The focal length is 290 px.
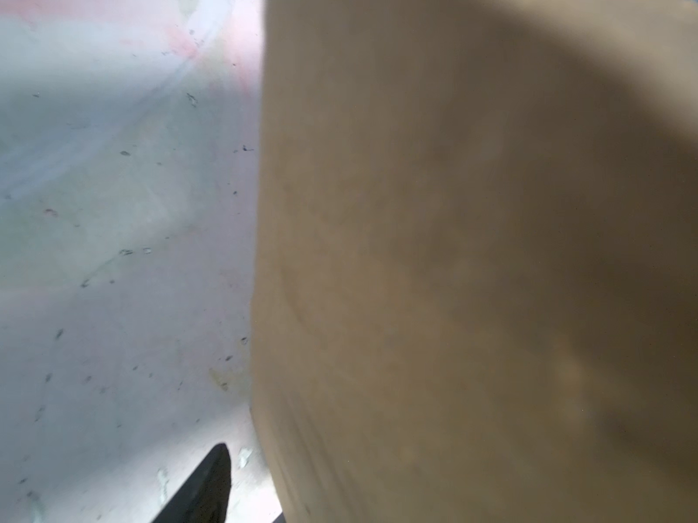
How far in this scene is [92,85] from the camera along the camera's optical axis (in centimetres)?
14.4

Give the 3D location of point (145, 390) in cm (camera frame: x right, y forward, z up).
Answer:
(-9.7, 12.5, -5.7)

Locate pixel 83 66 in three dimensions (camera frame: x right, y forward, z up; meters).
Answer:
(-0.137, 0.144, 0.094)

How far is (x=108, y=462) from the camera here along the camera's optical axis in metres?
0.112

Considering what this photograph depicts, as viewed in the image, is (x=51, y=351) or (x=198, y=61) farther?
(x=198, y=61)

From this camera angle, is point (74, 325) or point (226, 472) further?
point (74, 325)

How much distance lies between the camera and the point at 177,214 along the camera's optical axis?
0.149 metres

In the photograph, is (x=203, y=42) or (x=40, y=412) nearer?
(x=40, y=412)

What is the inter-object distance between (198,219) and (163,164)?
3.3 centimetres

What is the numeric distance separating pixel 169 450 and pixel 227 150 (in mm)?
152

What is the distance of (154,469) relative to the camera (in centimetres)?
11.9

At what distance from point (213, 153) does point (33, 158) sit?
8.1 cm

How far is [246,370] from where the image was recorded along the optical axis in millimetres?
147

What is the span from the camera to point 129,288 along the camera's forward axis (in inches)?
5.17

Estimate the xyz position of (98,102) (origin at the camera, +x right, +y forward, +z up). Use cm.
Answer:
(-13.0, 14.4, 7.7)

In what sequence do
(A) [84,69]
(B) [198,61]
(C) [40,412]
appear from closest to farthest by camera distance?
(C) [40,412] < (A) [84,69] < (B) [198,61]

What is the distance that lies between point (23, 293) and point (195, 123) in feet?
0.374

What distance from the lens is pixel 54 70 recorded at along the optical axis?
0.138m

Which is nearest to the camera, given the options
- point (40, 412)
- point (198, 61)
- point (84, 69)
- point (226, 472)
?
point (226, 472)

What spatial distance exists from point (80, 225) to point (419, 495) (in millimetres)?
174

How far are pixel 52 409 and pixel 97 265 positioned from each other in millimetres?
61

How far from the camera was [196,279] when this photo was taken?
146mm

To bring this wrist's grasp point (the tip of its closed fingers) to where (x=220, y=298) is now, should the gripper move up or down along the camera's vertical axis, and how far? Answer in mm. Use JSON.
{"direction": "up", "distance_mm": 39}

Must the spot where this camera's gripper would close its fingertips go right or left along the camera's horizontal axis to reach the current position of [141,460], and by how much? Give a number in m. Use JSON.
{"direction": "left", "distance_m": 0.084}

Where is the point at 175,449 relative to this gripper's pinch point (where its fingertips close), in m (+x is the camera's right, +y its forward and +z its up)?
(-0.071, 0.036, -0.025)

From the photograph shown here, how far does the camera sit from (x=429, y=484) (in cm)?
7.3

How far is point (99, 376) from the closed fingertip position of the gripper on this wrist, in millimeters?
107
